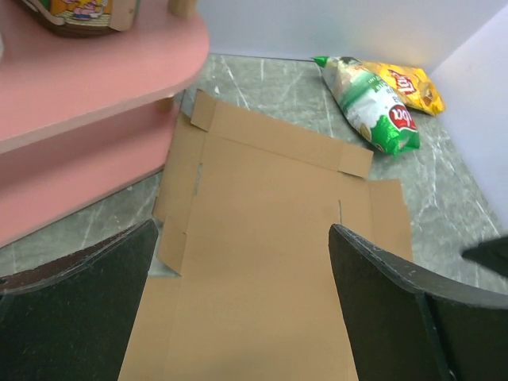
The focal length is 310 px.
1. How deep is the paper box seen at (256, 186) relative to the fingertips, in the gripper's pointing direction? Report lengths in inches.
About 10 inches.
